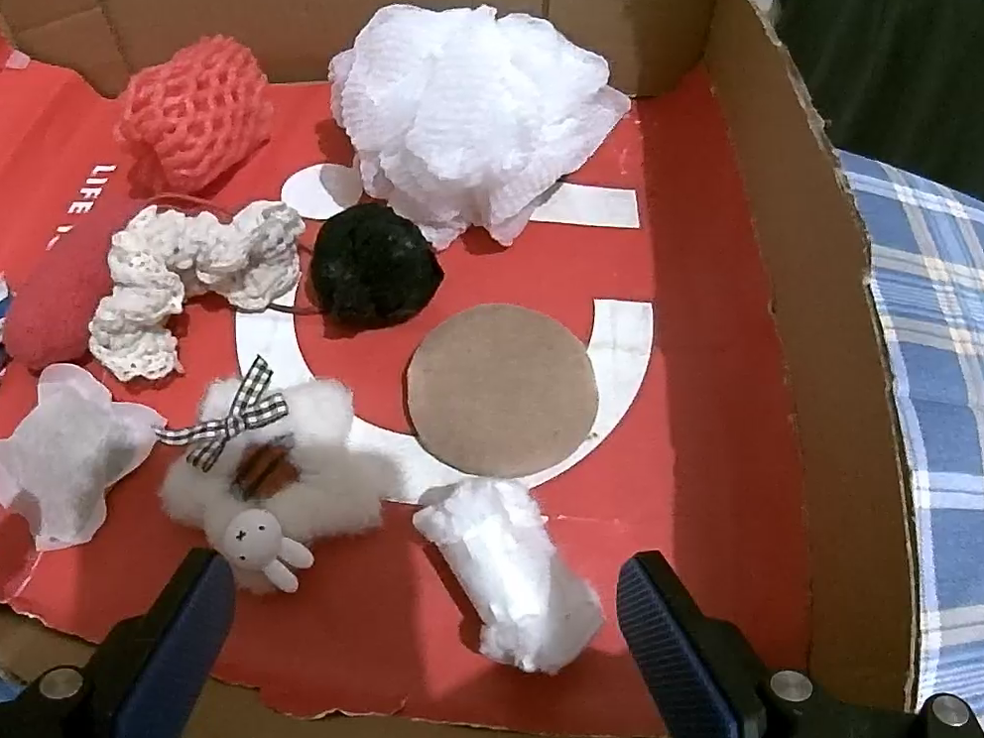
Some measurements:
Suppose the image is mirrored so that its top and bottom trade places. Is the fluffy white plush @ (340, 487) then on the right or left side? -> left
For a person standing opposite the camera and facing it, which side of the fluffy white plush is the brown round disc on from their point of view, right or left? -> left
